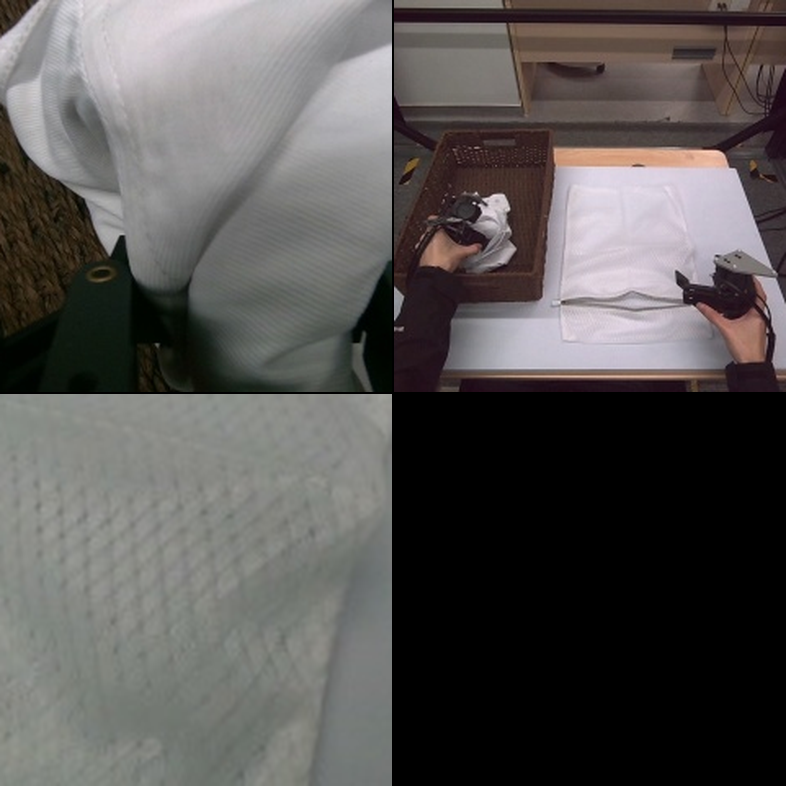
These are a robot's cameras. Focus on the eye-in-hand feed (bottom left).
The distance from the surface at (162,569) to the surface at (159,757) is 4.3 centimetres.
The depth of the surface at (122,496) is 18.6 centimetres.
The actual distance between the surface at (15,694) and the surface at (78,727) is close to 1.8 centimetres.
In camera coordinates, the surface at (162,569) has a depth of 17.6 centimetres.
The range from the camera to the surface at (15,694) is 17.0 centimetres.
The distance between the lens and the surface at (78,727) is 16.6 centimetres.
The estimated depth of the surface at (159,757) from the camera is 16.2 centimetres.
In the real scene, the surface at (245,593) and the surface at (199,586) are separated by 1.1 centimetres, point to point.
